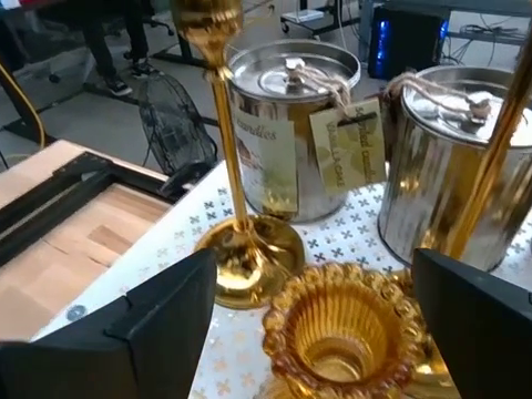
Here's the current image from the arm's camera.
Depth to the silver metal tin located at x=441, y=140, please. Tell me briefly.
About 15.1 centimeters.
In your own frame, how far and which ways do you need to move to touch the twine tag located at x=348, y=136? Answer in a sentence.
You'd move 1.9 centimeters right, 2.1 centimeters up and 8.6 centimeters forward.
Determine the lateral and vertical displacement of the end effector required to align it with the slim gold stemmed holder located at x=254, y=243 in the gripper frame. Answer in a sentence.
The in-plane displacement from the gripper axis to the slim gold stemmed holder located at x=254, y=243 amounts to 2.9 centimeters left and 3.4 centimeters down.
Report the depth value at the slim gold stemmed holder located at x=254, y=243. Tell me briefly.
Roughly 19.3 centimeters from the viewpoint.
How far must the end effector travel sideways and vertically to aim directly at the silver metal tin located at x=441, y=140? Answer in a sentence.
Jog 5.3 centimeters right and 2.6 centimeters up.
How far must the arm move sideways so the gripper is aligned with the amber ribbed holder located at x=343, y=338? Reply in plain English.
Roughly 0.5 centimeters right for the amber ribbed holder located at x=343, y=338.
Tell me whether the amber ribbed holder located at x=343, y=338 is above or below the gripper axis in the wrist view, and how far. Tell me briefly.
Just 1.8 centimeters down.
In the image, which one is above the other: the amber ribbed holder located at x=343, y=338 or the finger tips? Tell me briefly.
In the image, the finger tips are above the amber ribbed holder located at x=343, y=338.
